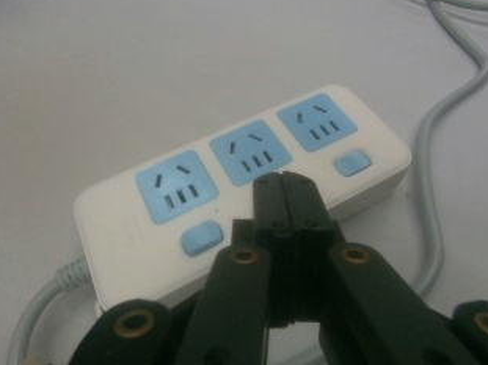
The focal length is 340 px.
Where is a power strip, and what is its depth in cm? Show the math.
Location: (154, 215)
Endpoints: (90, 264), (390, 130)
Size in pixels = √((390 - 90)² + (264 - 130)²) = 329 px
Actual size ≈ 16.4 cm
Distance from the camera = focal length × actual size / size in pixels = 340 × 16.4 / 329 = 16.9 cm
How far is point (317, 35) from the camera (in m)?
0.278
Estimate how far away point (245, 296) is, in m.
0.060
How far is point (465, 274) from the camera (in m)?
0.171
